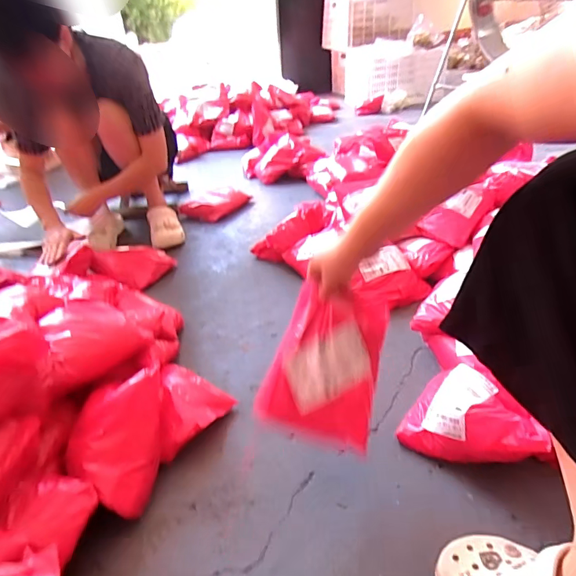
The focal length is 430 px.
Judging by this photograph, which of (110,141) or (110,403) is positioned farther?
(110,141)

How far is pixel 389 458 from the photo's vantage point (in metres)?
0.68

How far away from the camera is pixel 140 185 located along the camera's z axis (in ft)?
4.54

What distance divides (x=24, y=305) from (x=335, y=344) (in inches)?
21.92

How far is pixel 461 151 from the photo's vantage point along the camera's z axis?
378 mm

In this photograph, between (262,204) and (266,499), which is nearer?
(266,499)

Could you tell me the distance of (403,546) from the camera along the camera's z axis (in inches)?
22.42

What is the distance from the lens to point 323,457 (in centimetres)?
68.9

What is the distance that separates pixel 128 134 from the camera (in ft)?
3.96

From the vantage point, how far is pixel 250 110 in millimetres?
2420

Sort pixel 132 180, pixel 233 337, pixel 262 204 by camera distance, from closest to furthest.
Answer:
pixel 233 337 → pixel 132 180 → pixel 262 204

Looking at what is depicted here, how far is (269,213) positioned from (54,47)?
79.5cm

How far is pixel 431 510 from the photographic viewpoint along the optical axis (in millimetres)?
606

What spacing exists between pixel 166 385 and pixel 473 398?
1.701 feet

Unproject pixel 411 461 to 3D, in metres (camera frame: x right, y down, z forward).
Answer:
(0.196, 0.277, 0.678)

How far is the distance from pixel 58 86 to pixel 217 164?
4.003 ft

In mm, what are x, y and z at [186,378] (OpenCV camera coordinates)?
(-189, 168, 794)

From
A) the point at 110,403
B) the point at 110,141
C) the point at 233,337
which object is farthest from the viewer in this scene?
the point at 110,141

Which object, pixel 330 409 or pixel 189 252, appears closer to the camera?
pixel 330 409

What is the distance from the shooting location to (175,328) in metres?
0.95

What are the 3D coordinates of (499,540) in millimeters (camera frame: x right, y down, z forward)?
(260, 310, 522)

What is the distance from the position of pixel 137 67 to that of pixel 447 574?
1.32 m

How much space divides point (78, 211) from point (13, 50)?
1.677 feet
